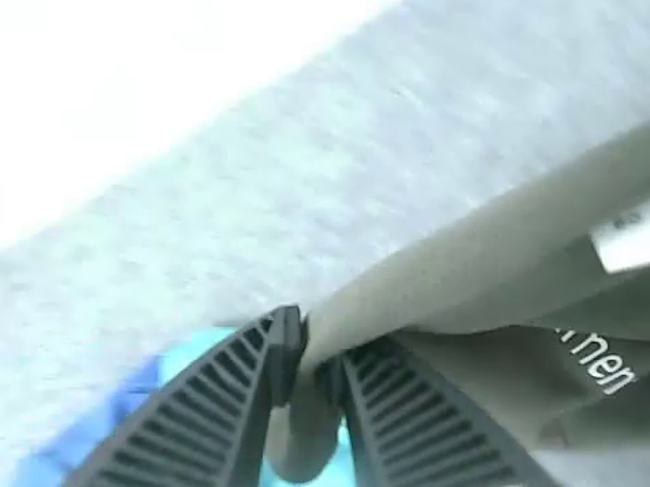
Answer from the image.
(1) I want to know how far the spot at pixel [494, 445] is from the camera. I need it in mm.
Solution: I'd estimate 90 mm.
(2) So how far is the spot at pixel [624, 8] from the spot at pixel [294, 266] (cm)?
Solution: The distance is about 28.3 cm.
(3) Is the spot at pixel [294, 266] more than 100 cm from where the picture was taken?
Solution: no
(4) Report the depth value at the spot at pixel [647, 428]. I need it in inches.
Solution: Estimated at 12.2 in.
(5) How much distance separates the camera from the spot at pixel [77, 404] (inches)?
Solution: The spot at pixel [77, 404] sits about 19.0 in away.
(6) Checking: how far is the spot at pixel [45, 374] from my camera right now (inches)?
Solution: It's about 20.1 in away.
